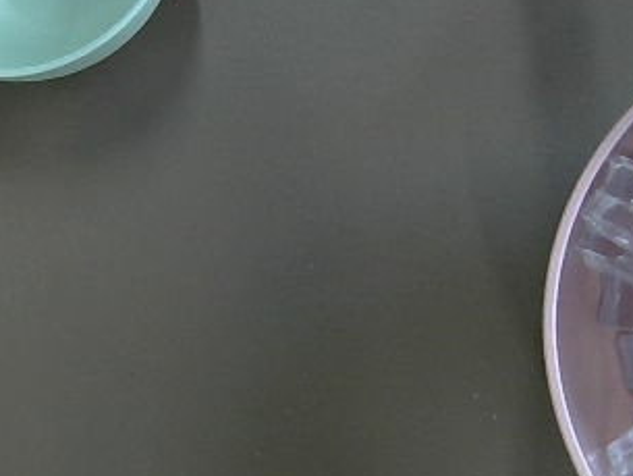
What depth does the camera see the spot at (117,354) at?
40.0 centimeters
Please determine whether the spot at (582,406) is closer to the camera than the spot at (264,240).
yes
Quick one: depth of the spot at (301,121)?
40.7 centimeters
distance from the spot at (117,354) to the spot at (301,121)?
12.6 centimeters
Work out how far the spot at (65,117) is from the camera's viewpoint.
41.4 centimeters
Tell me the distance between the camera and the spot at (125,40).
37.6 centimeters
Given 86 centimeters, is the spot at (378,144) nearer the camera than that?
yes
Find the real distance, not the image one, between the spot at (378,144) and the spot at (582,406).
13.4 centimeters
